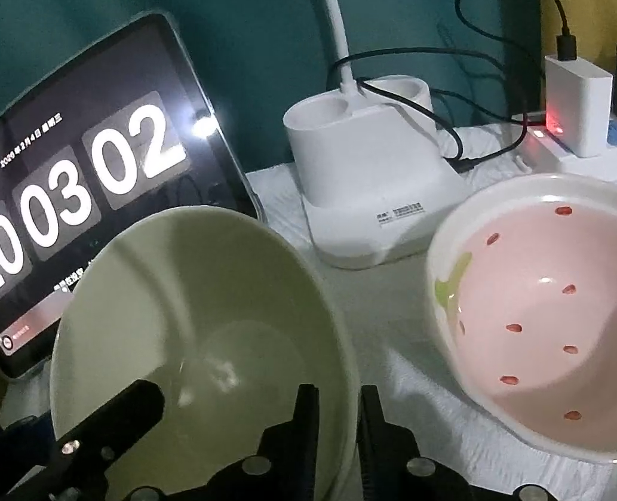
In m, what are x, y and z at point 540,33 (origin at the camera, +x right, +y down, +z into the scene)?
(0.175, -0.180, 0.211)

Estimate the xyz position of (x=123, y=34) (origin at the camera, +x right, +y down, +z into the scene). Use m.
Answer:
(-0.127, -0.150, 0.196)

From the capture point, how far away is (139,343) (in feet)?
0.480

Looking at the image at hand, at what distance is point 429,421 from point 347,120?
158mm

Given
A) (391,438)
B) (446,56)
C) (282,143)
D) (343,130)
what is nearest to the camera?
(391,438)

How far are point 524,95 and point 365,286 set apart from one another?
0.222 m

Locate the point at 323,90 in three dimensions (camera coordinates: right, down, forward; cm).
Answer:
(0.9, -11.3, 24.2)

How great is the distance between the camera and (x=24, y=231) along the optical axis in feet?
0.668

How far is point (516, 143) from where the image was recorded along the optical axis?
0.226 m

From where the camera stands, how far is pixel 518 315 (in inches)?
5.75

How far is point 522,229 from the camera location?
143 millimetres

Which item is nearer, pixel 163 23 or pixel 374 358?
pixel 374 358

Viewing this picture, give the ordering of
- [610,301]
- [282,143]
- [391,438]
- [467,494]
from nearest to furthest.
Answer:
[467,494]
[391,438]
[610,301]
[282,143]

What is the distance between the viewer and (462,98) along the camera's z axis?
0.249 metres

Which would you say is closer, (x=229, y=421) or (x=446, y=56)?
(x=229, y=421)

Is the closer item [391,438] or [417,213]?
[391,438]

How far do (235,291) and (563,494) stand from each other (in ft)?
0.508

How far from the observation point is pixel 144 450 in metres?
0.128

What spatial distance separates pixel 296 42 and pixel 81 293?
19.6 centimetres

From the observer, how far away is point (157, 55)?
0.669 ft

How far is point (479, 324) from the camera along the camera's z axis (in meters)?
0.142

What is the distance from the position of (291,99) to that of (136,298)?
0.177 m

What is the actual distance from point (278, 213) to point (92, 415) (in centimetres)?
18.9
